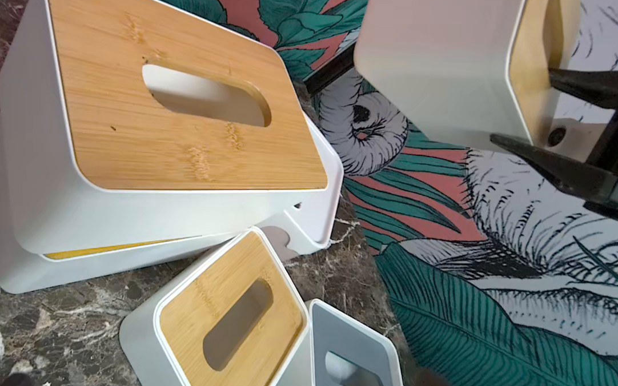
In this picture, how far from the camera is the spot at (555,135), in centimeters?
About 35.4 cm

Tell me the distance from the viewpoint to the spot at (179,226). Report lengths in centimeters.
About 25.2 cm

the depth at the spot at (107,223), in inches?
About 7.6 in

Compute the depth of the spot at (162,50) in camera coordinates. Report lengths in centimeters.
About 21.6 cm

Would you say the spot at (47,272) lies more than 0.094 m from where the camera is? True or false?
True

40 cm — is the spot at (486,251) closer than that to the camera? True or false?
False

